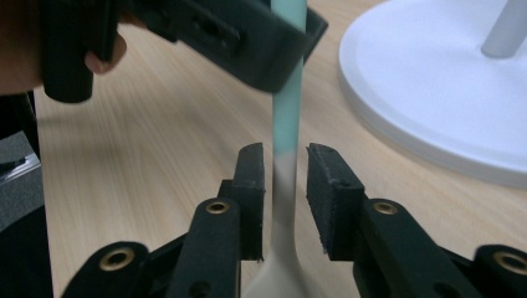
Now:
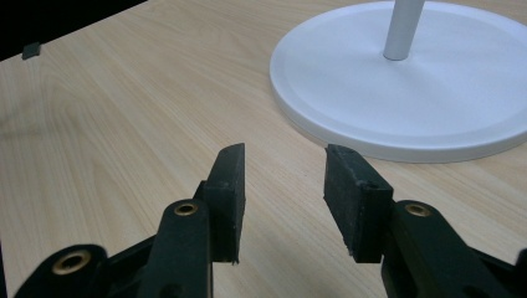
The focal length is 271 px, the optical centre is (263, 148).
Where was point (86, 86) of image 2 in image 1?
[132, 61]
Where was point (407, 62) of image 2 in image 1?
[511, 61]
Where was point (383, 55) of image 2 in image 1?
[481, 49]
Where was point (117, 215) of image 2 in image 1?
[166, 210]
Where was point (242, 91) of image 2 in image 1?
[304, 80]
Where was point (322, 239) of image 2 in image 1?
hidden
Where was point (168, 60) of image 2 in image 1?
hidden
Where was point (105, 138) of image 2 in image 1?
[152, 120]
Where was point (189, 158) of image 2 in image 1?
hidden
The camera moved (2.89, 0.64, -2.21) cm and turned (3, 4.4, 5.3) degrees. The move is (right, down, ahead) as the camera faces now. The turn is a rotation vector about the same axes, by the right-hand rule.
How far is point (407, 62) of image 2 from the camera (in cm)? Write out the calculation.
Same point in image 1: (511, 61)
Lens distortion: small
Corrected for the turn = (511, 61) rotated by (-3, -4.4, -5.3) degrees = (464, 61)
Parallax in x = 464 − 407 = 57 px
Pixels from centre = 464 − 263 = 201 px
Depth = (focal length × move right − pixels from centre × move ahead) ÷ parallax = (271 × 2.89 − 201 × (-2.21)) ÷ 57 = (783.19 − (-444.21)) ÷ 57 = 1227.4 ÷ 57 = 21.5 cm
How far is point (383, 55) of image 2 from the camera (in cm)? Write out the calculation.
Same point in image 1: (481, 49)
Lens distortion: small
Corrected for the turn = (481, 49) rotated by (-3, -4.4, -5.3) degrees = (437, 52)
Parallax in x = 437 − 383 = 54 px
Pixels from centre = 437 − 263 = 174 px
Depth = (focal length × move right − pixels from centre × move ahead) ÷ parallax = (271 × 2.89 − 174 × (-2.21)) ÷ 54 = (783.19 − (-384.54)) ÷ 54 = 1167.73 ÷ 54 = 21.6 cm
